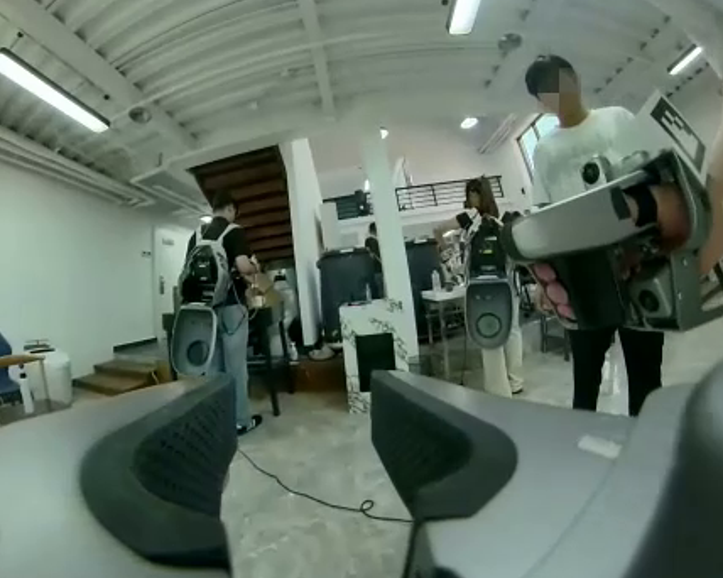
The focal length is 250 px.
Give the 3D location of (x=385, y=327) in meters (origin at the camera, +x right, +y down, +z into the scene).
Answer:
(0.181, 0.279, 1.906)

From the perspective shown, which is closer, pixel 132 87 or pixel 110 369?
pixel 132 87

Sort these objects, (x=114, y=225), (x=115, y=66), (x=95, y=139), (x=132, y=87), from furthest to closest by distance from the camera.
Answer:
(x=114, y=225)
(x=95, y=139)
(x=132, y=87)
(x=115, y=66)

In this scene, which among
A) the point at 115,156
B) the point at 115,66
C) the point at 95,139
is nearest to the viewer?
the point at 115,66

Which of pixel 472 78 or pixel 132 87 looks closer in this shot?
pixel 132 87

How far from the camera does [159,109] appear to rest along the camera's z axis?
1608 millimetres

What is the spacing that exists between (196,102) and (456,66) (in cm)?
280.6

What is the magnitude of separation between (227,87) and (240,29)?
2.211 feet

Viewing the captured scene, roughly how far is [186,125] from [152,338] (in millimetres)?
3378

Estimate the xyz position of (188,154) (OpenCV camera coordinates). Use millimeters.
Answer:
(-1905, -1486, 2166)

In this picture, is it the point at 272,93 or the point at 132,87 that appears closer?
the point at 132,87

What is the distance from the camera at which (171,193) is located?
2.958m

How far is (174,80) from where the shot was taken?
54.20 inches

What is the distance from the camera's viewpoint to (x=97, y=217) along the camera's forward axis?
2.215m

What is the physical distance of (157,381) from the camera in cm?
236.5

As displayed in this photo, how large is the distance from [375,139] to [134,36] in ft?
7.494

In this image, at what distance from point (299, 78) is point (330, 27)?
25.64 inches

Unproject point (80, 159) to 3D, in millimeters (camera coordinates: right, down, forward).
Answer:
(-3395, -1493, 1678)

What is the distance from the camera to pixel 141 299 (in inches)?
123.25

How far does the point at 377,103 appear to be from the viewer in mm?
2277

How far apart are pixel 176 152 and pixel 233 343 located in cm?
247.2

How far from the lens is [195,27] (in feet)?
3.239

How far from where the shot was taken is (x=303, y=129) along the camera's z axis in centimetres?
226.2
